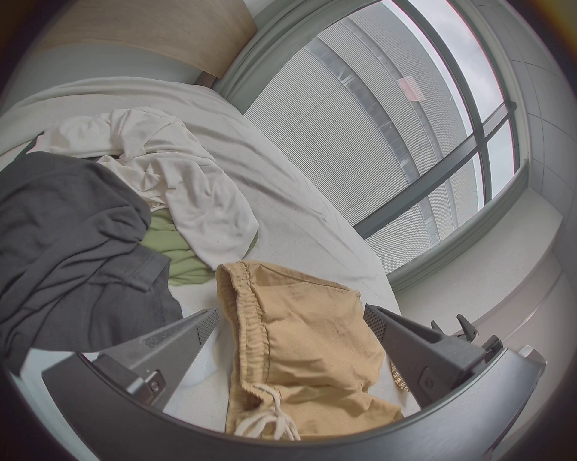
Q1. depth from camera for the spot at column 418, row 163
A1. around 39.9 inches

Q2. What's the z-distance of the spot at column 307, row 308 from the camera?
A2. around 10.1 inches

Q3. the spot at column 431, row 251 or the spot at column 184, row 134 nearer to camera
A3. the spot at column 184, row 134

